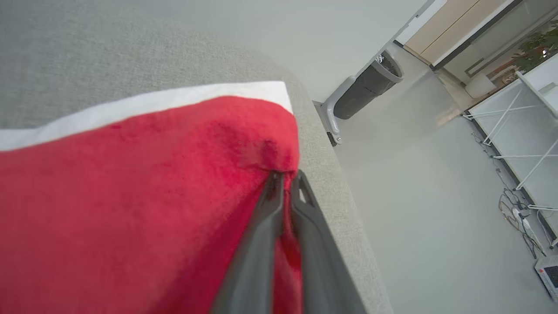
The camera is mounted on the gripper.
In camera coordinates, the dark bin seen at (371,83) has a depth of 88.0 centimetres.
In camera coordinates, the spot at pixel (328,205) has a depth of 23.0 centimetres.
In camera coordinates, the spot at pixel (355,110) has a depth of 108.5 centimetres.
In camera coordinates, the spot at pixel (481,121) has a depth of 262.8 centimetres.
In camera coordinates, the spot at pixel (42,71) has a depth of 13.9 centimetres.
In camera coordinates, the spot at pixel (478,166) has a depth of 208.7 centimetres.
